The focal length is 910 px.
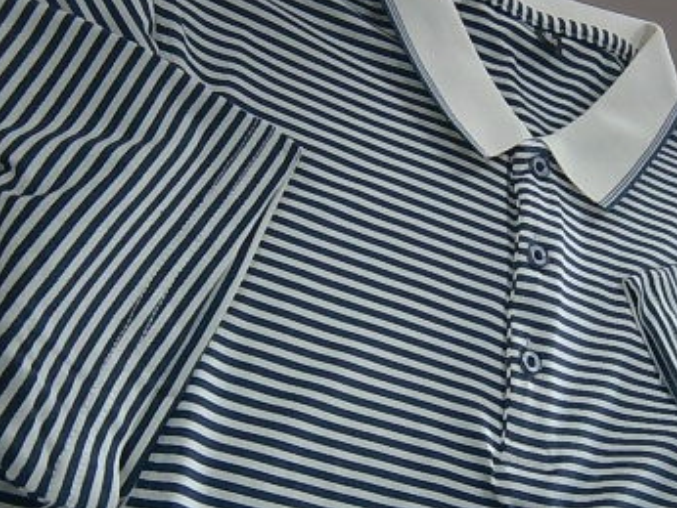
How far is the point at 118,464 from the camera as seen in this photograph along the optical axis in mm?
298

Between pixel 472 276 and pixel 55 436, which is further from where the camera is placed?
pixel 472 276

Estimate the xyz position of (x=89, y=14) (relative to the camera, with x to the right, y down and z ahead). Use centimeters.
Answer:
(-9.1, -8.8, 35.7)

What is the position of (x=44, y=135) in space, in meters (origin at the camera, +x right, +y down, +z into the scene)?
(-0.101, -0.041, 0.334)

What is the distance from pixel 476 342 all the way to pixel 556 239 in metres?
0.069

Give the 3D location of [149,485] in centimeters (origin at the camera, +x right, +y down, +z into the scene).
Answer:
(-6.1, 7.6, 30.2)

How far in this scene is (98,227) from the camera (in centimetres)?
32.7

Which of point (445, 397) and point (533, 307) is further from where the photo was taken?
point (533, 307)

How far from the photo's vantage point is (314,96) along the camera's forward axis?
0.395 metres

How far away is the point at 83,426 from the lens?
0.968 ft

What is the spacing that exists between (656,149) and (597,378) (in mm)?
136

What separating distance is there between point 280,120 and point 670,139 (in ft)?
0.737

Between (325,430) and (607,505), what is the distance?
12.9cm

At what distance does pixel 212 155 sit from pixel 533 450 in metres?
0.175

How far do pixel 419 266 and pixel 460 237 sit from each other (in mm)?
27

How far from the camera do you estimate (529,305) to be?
0.391 m

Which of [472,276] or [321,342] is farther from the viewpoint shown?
[472,276]

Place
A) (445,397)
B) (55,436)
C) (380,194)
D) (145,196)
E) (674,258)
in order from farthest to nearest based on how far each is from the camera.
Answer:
(674,258) > (380,194) > (445,397) > (145,196) > (55,436)

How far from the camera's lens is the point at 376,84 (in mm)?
412

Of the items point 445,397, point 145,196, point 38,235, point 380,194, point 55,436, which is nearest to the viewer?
point 55,436

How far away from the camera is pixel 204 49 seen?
380 millimetres

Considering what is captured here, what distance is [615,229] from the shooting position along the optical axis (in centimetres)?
44.1

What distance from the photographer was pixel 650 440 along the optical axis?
1.291 feet
